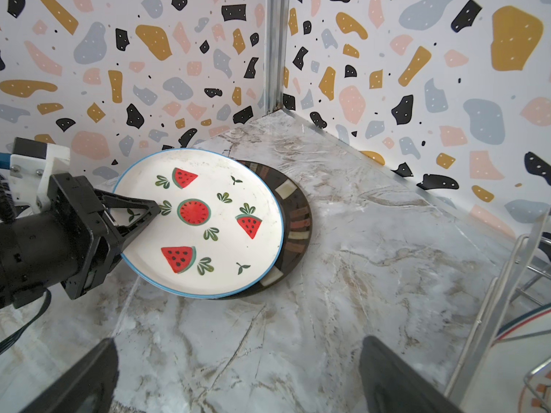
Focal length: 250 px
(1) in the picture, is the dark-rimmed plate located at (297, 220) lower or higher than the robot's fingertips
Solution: higher
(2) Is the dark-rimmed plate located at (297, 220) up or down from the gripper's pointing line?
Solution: down
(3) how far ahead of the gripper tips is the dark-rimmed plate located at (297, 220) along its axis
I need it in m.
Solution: about 0.222 m
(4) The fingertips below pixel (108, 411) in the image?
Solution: no
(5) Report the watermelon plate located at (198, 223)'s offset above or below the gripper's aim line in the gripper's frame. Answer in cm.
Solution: down: 6.4 cm
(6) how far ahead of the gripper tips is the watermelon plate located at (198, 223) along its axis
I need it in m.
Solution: about 0.203 m
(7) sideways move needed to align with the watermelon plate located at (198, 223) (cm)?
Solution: left: 4.8 cm
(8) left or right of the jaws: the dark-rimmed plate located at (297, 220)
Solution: right
